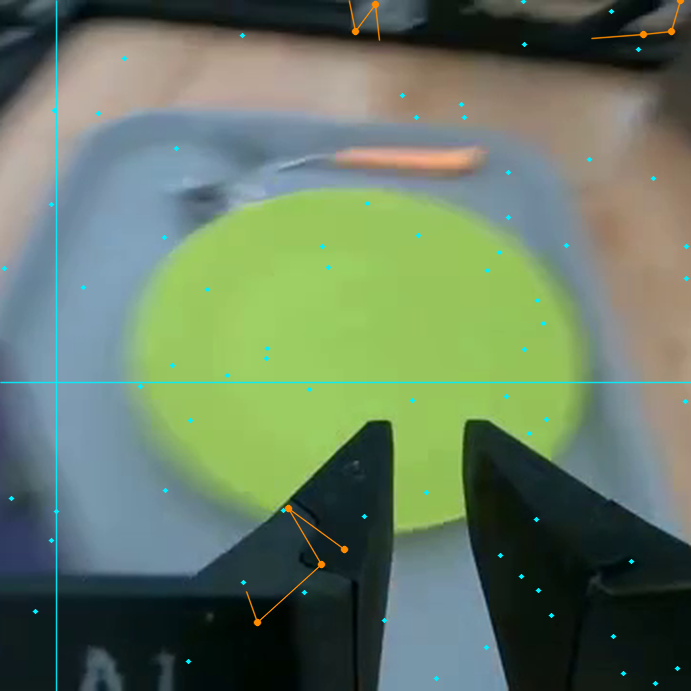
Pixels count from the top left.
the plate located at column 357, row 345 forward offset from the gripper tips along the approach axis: 23.6 cm
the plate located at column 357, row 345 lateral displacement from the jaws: Left 1.9 cm
